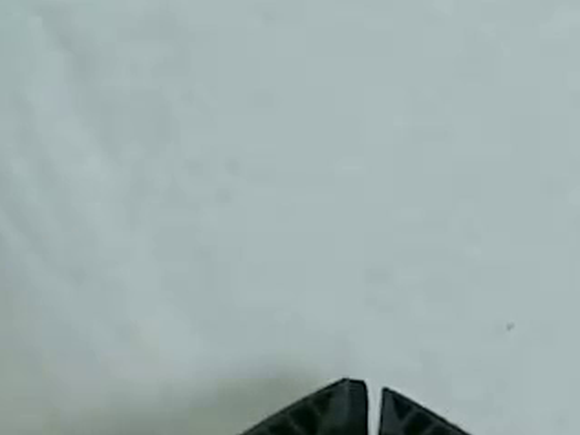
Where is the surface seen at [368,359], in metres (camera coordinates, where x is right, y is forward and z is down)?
(0.013, 0.134, 0.023)

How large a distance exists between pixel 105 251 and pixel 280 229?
28 mm

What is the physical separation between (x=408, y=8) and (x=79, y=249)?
2.68 inches

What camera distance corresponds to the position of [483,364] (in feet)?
0.436

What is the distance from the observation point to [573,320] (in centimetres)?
13.3

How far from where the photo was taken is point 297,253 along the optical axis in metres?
0.138

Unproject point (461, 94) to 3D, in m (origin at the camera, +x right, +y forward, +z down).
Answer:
(0.029, 0.141, -0.021)

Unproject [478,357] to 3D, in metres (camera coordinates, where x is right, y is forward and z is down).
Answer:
(0.031, 0.133, 0.023)

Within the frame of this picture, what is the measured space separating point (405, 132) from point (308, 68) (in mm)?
19

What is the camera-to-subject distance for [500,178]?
0.138 metres

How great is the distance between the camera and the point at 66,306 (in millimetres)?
139

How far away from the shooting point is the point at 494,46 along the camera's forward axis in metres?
0.142

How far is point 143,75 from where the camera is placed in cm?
14.4

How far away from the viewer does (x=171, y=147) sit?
142 millimetres

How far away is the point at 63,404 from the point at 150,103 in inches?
2.00

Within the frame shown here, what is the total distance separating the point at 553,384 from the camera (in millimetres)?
132

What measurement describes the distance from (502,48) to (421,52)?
1.4 cm
